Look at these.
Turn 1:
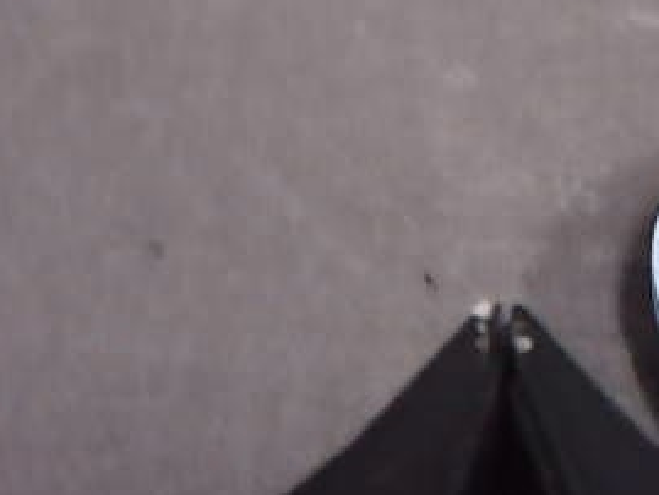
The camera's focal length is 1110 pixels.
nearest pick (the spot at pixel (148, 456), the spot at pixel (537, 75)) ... the spot at pixel (148, 456)
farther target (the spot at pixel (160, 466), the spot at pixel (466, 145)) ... the spot at pixel (466, 145)
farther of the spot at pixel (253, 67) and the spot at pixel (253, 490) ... the spot at pixel (253, 67)
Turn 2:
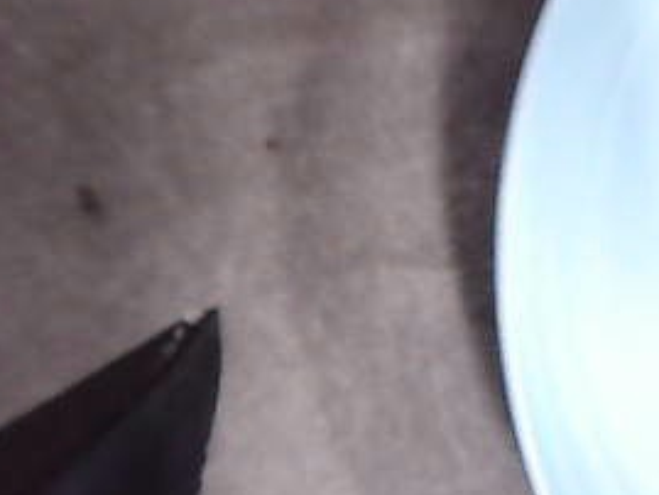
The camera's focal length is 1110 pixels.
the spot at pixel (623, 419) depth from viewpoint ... 19.0 cm
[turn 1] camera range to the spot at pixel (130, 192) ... 32.5 cm
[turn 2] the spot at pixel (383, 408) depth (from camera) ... 19.0 cm
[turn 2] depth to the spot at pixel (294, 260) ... 18.6 cm
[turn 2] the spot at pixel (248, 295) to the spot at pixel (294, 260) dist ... 0.9 cm
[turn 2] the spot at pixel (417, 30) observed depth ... 18.7 cm
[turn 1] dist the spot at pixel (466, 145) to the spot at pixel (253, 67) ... 7.8 cm
